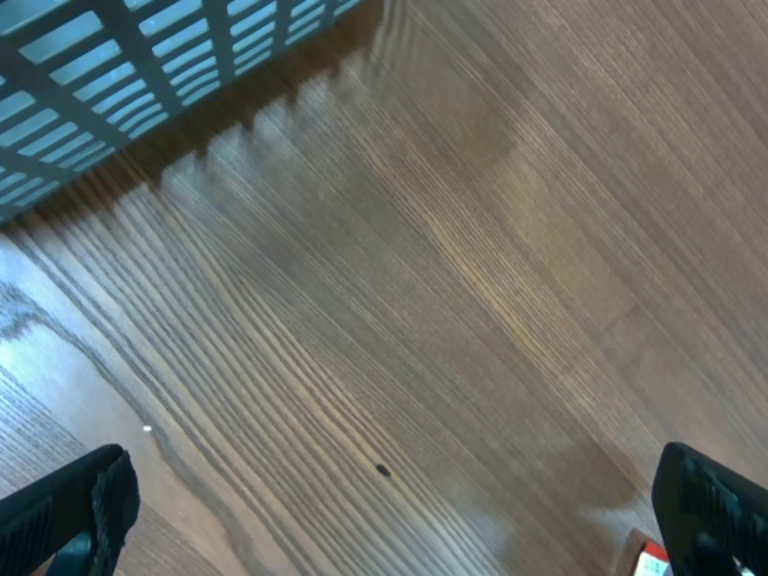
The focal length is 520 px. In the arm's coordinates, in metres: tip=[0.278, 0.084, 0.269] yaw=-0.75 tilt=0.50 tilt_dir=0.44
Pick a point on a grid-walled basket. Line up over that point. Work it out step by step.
Grid-walled basket: pixel (31, 82)
Where the gripper would land: (315, 337)
Error right in the picture ≈ -0.110 m
Error up in the picture ≈ 0.104 m
Picture right, in the arm's axes = (cos(yaw), sin(yaw)) = (cos(-0.75), sin(-0.75)) = (0.732, -0.682)
Picture up, in the arm's axes = (-sin(yaw), cos(yaw)) = (0.682, 0.732)
Move = error right × picture right + error up × picture up = -0.110 × (0.732, -0.682) + 0.104 × (0.682, 0.732) = (-0.010, 0.151) m
Goal = tip + move = (0.278, 0.084) + (-0.010, 0.151) = (0.268, 0.235) m
Length of the move = √((-0.010)² + 0.151²) = 0.151 m
Lined up already (within 0.02 m)? 0.151 ≥ 0.02, so no
